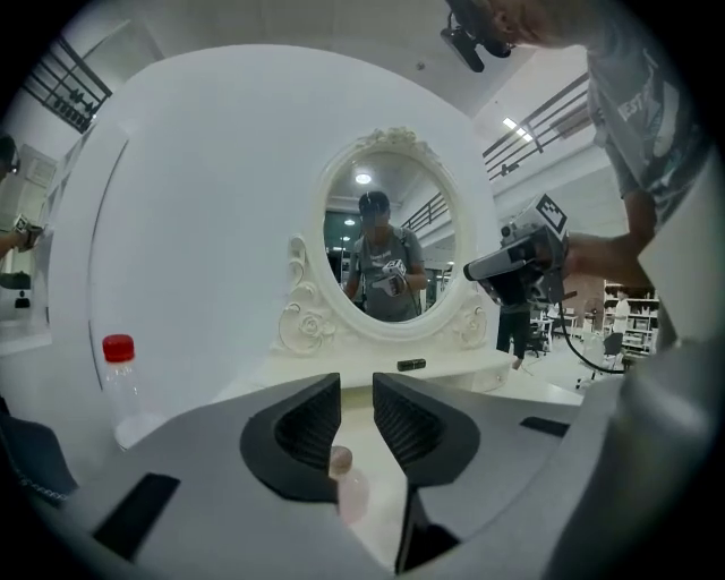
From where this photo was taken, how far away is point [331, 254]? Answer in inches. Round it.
Maybe 18 in.
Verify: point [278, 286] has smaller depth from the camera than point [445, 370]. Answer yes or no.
No
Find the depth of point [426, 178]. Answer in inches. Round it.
Roughly 21 in from the viewpoint.
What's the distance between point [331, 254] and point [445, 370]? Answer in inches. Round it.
Around 16 in, point to point.
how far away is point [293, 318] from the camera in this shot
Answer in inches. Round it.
Maybe 16 in.
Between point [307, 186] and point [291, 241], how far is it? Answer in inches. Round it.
Roughly 7 in.
